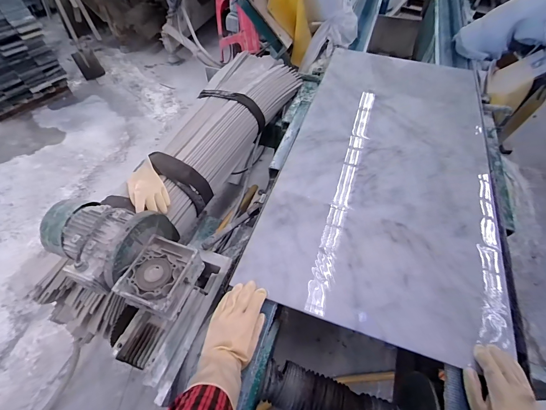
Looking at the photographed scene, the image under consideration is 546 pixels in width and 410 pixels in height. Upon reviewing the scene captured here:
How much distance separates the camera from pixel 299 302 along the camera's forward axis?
607 millimetres

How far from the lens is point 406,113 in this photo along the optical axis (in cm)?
102.2

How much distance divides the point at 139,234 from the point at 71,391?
981 millimetres

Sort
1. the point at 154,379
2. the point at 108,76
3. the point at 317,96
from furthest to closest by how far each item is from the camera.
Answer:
the point at 108,76
the point at 317,96
the point at 154,379

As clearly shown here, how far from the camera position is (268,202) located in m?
0.777

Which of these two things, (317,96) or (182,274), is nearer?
(182,274)

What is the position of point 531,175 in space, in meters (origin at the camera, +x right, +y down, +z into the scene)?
(2.041, -0.229, 2.176)

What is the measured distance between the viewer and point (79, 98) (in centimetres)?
233.5

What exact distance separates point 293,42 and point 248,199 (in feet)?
2.670

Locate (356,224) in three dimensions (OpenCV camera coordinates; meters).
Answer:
(0.218, 0.050, 0.718)

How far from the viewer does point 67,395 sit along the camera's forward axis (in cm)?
108.9

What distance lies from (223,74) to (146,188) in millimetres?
620

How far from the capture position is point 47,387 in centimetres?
108.8

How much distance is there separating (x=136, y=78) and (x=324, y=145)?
213.5cm

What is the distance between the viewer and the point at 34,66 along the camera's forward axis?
2.012m

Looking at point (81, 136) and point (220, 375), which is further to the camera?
point (81, 136)

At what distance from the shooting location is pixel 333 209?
73.6cm

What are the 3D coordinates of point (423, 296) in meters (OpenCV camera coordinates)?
(0.331, 0.202, 0.608)

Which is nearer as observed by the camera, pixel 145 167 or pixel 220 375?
pixel 220 375

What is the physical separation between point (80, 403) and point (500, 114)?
2056 millimetres

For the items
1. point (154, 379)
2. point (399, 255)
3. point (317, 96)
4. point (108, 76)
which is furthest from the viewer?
point (108, 76)

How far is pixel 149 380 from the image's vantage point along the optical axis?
540mm

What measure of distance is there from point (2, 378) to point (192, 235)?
99.0 centimetres
